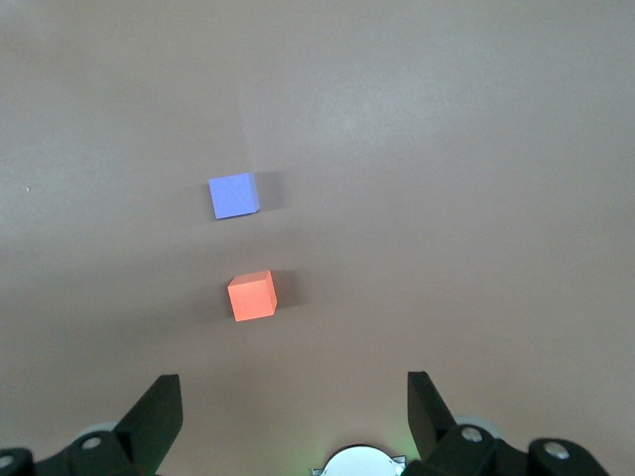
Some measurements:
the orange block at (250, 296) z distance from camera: 60.7 cm
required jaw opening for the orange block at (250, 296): 7.2 cm
